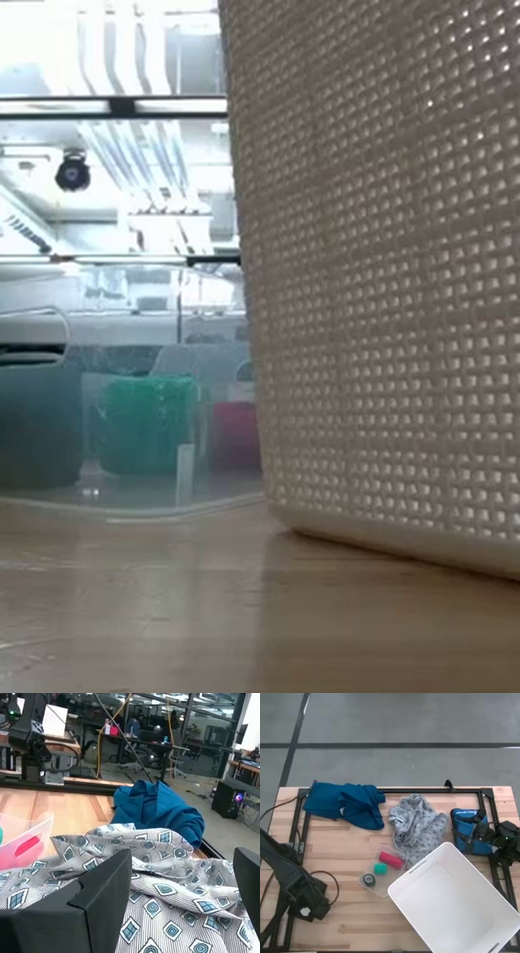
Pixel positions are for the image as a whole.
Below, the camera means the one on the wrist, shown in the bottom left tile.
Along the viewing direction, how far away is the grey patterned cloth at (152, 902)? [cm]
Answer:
Approximately 22 centimetres.
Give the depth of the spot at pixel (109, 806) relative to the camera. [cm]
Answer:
Approximately 69 centimetres.
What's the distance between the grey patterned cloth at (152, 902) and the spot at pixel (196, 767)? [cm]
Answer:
Approximately 512 centimetres.
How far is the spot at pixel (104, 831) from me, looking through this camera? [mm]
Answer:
Approximately 305 millimetres.
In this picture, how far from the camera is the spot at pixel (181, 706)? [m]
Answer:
Approximately 4.47 metres.
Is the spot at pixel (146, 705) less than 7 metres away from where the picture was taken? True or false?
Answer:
True.
